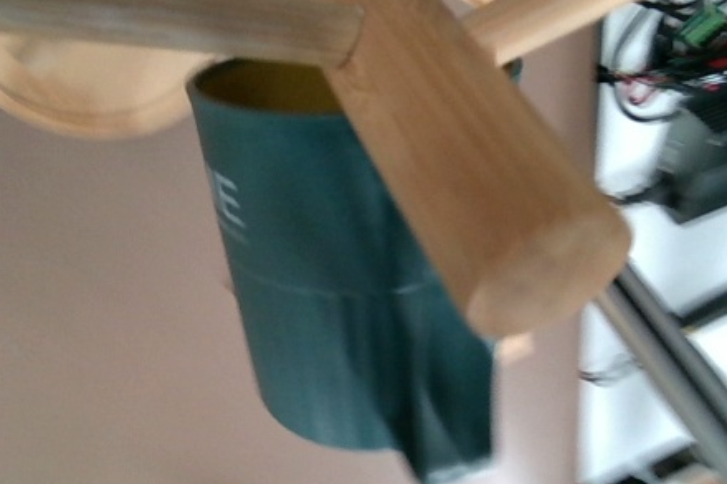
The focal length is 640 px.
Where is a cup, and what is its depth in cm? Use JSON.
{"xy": [344, 299], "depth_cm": 13.3}
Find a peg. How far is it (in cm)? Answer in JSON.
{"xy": [96, 2], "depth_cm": 7.4}
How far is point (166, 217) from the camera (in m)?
0.433
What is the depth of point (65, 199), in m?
0.391
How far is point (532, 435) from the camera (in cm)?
112.2
